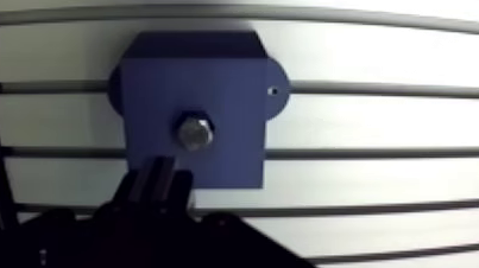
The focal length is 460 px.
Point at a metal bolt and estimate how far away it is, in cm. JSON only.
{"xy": [194, 129], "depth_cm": 22.8}
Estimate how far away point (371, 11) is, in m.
0.287
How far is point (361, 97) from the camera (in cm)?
31.0
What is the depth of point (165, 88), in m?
0.227
